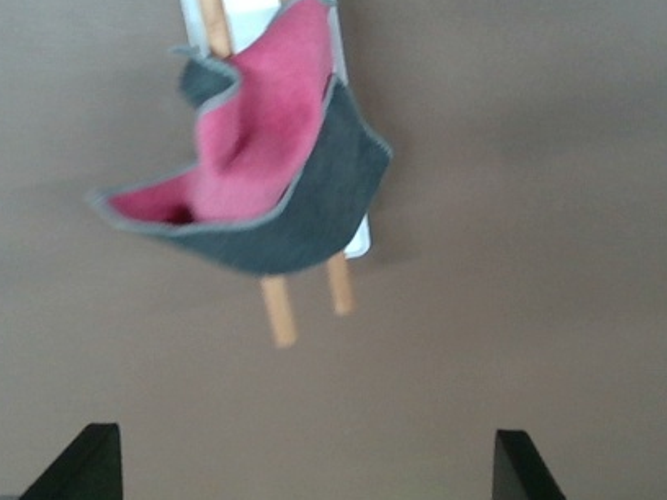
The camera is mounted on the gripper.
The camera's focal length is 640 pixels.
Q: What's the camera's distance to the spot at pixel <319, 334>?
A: 55.5 cm
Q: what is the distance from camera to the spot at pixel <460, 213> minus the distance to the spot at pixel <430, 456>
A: -9.4 cm
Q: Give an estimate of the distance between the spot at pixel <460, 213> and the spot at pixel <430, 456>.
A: 24.7 cm
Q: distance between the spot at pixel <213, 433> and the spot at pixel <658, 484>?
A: 44.5 cm
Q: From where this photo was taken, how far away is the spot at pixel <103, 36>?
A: 45.5 cm
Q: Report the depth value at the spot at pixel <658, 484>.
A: 63.6 cm
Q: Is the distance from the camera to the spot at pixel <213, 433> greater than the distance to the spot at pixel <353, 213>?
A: Yep
